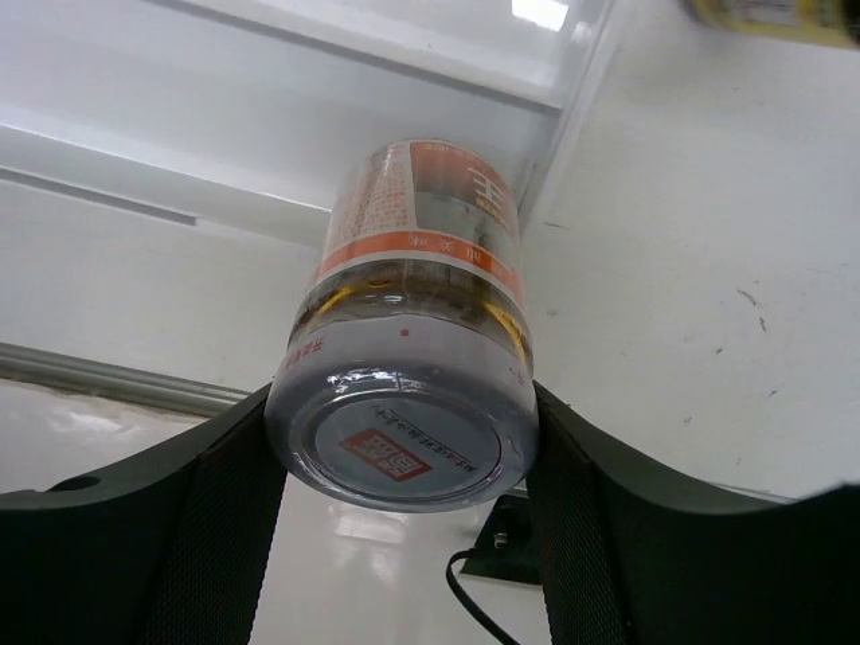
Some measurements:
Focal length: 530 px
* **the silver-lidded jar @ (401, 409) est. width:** 2.1 inches
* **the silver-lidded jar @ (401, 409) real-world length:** 4.3 inches
